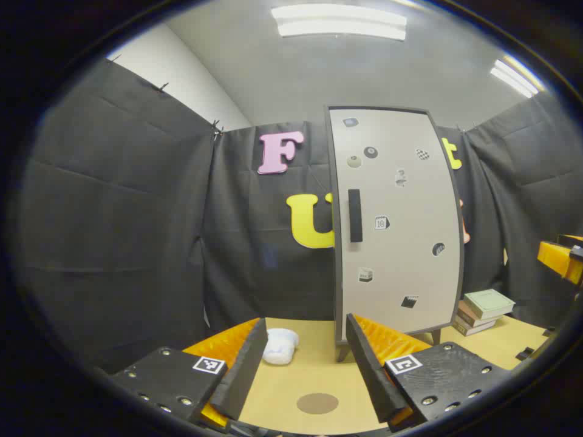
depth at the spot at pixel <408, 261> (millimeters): 429
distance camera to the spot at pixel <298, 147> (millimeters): 1212
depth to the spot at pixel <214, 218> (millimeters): 1146
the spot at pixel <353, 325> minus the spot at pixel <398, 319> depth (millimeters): -288
